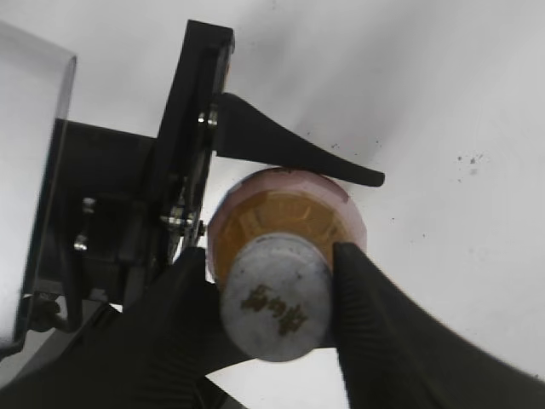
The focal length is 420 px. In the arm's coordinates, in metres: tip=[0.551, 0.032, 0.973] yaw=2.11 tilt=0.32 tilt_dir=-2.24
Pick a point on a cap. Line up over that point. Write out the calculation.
Cap: pixel (274, 308)
Where the gripper would land: (270, 276)
Error right in the picture ≈ 0.003 m
Error up in the picture ≈ -0.002 m
Picture right, in the arm's axes = (cos(yaw), sin(yaw)) = (cos(2.11), sin(2.11)) = (-0.513, 0.858)
Picture up, in the arm's axes = (-sin(yaw), cos(yaw)) = (-0.858, -0.513)
Move = error right · picture right + error up · picture up = 0.003 · (-0.513, 0.858) + (-0.002) · (-0.858, -0.513) = (0.000, 0.004) m
Goal = tip + move = (0.551, 0.032) + (0.000, 0.004) = (0.551, 0.036) m
Length of the move = √(0.000² + 0.004²) = 0.004 m
Already lined up (within 0.02 m)? 0.004 < 0.02, so yes
